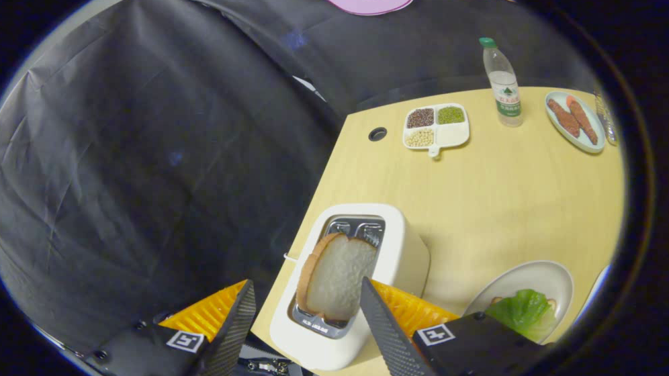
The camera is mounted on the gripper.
how far away is pixel (294, 290) from the camera in this shot
Answer in millimetres. Just the number.
Answer:
230
how far away is pixel (277, 318) from the camera in this shot
Answer in millimetres. Just the number.
Answer:
212
how far away is pixel (321, 241) from the camera in this shot
Answer in millimetres. Just the number.
Answer:
196
how far away is pixel (295, 95) from the camera in this shot
Answer in millimetres. Just the number.
Answer:
762
how far away is pixel (424, 125) from the camera in this shot
Answer in millimetres. Just the number.
Answer:
494
how far away is pixel (416, 111) from the camera in this shot
Answer in millimetres. Just the number.
Answer:
541
